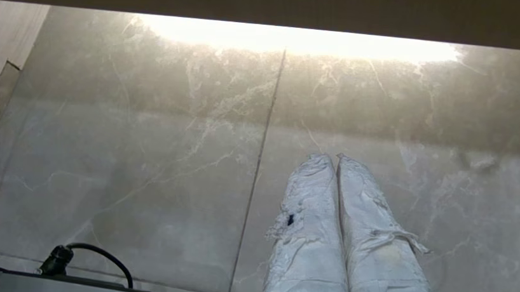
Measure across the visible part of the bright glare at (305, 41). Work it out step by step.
Physical size: about 68.2 cm
Edge pixels: (142, 27), (460, 56)
Apparent size = sqrt((460 - 142)^2 + (56 - 27)^2) = 319 px
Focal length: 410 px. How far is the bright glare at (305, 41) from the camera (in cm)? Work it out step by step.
Distance = focal length * physical size / apparent size = 410 * 68.2 / 319 = 87.7 cm
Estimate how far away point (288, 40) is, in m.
0.861
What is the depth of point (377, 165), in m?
0.757
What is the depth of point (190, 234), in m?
0.736
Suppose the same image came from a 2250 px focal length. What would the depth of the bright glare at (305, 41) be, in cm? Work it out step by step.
Distance = focal length * physical size / apparent size = 2250 * 68.2 / 319 = 481.0 cm
